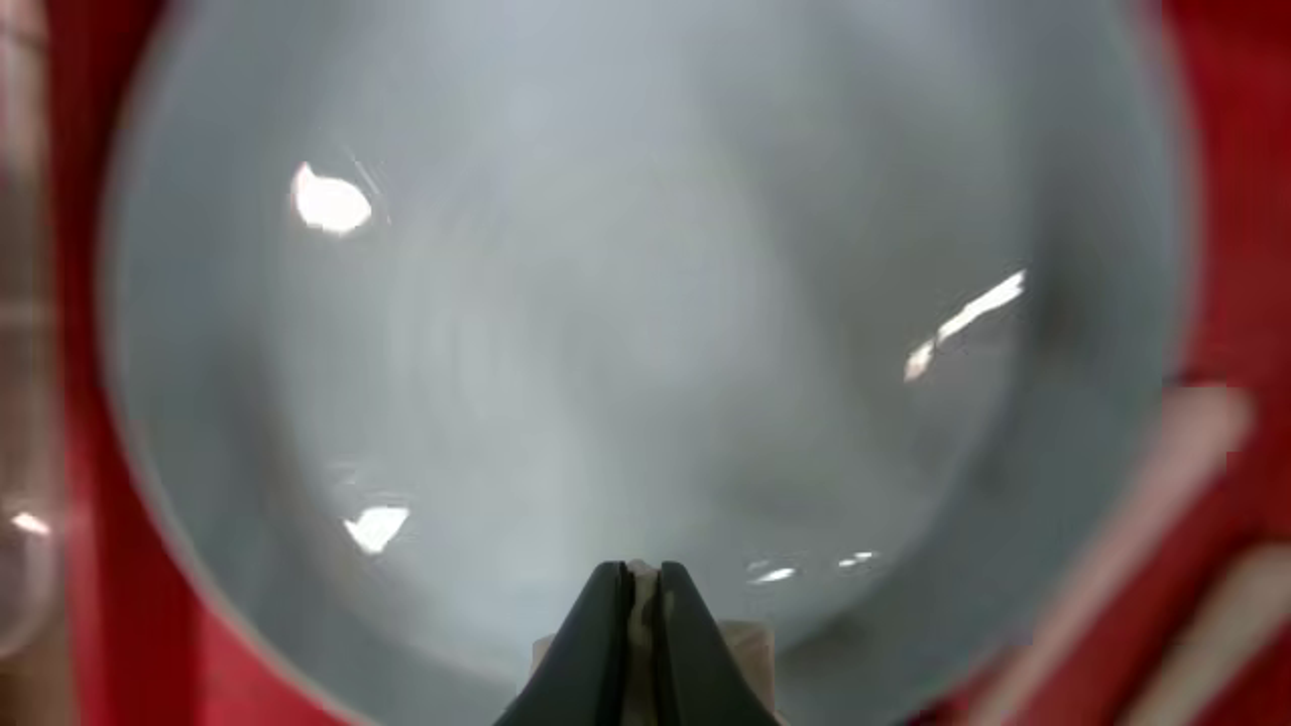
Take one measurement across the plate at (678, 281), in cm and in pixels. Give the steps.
True size ≈ 19.5 cm
Opposite edges: (105, 361), (1168, 361)
Size in pixels = 1168 − 105 = 1063 px
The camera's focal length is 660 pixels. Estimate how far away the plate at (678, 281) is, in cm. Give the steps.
Depth = focal length × true size ÷ size in pixels = 660 × 19.5 ÷ 1063 = 12.1 cm
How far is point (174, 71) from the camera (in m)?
0.09
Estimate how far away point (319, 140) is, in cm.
10.1
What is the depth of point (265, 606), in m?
0.12
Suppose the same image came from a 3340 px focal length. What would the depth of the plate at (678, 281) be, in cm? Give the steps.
Depth = focal length × true size ÷ size in pixels = 3340 × 19.5 ÷ 1063 = 61.3 cm
